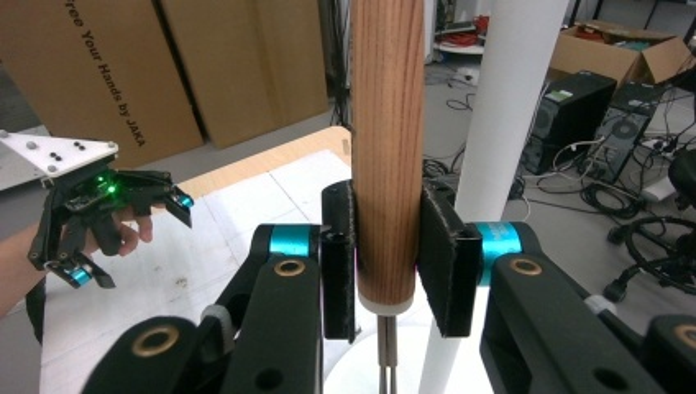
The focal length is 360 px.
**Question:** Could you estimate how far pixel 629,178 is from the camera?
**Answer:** 158.1 cm

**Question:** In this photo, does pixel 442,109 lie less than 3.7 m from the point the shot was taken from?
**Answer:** yes

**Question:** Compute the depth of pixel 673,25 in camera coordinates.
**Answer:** 238.3 cm

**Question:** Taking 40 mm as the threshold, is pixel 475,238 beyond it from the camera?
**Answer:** yes

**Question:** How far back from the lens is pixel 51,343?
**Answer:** 43.9 cm

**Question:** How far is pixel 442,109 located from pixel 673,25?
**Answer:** 170.7 cm

